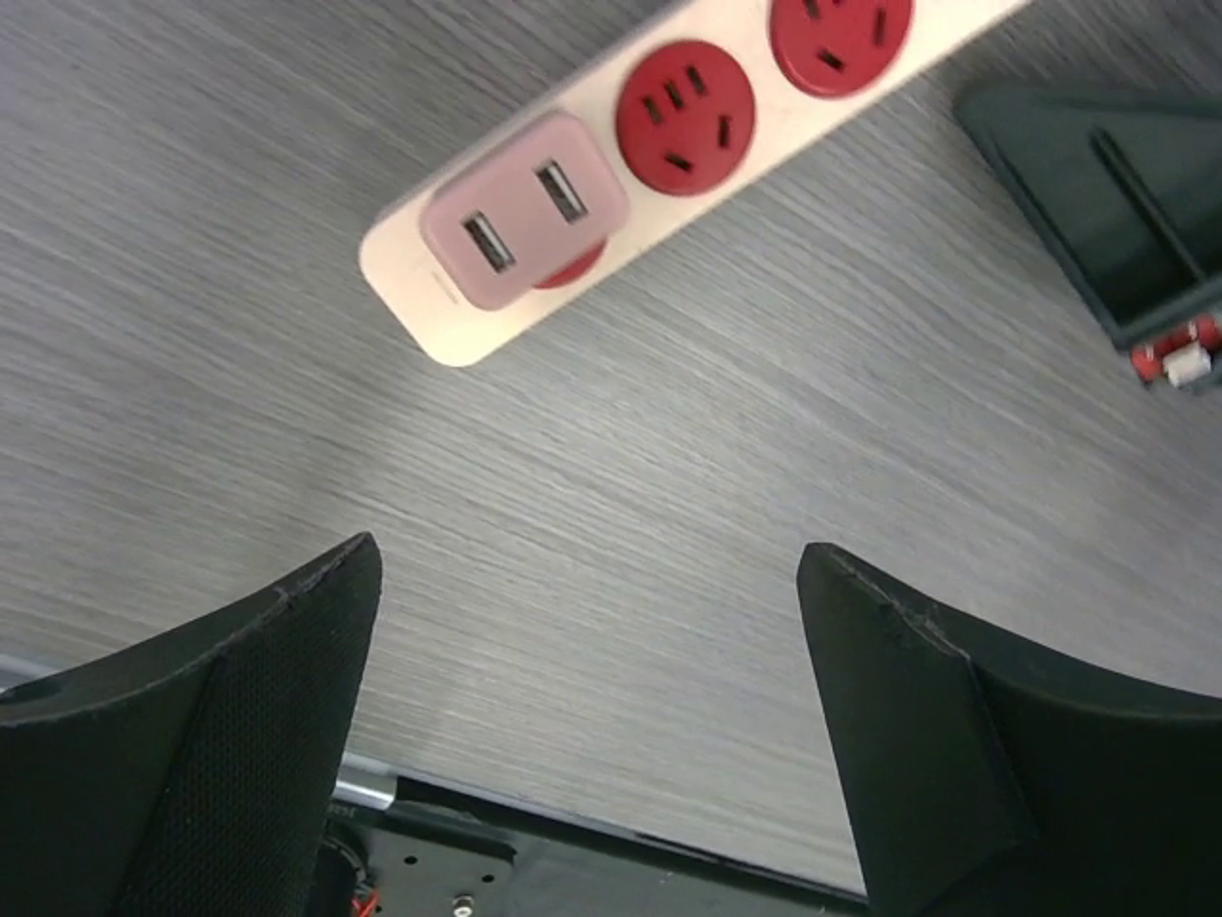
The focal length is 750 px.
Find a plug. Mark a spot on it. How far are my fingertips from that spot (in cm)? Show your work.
Where the fingertips would meet: at (595, 554), depth ≈ 14.9 cm
Plug: at (510, 224), depth ≈ 15.4 cm
Ahead = object depth - fingertip depth = 15.4 - 14.9 = 0.5 cm
Right of the fingertips ≈ -1.8 cm
Down from the fingertips ≈ -6.7 cm
Total distance = √(ahead² + right² + down²) = √(0.5² + (-1.8)² + (-6.7)²) = 7.0 cm
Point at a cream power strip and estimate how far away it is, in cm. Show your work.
Pixel: (722, 86)
Opposite edges: (630, 37), (733, 194)
Size in the image = √((733 - 630)² + (194 - 37)²) = 188 px
Physical size ≈ 4.6 cm
Distance from the camera = focal length × physical size / size in the image = 750 × 4.6 / 188 = 18.4 cm
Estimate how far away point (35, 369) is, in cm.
22.8
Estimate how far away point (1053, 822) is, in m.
0.069
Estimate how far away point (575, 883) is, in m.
0.385
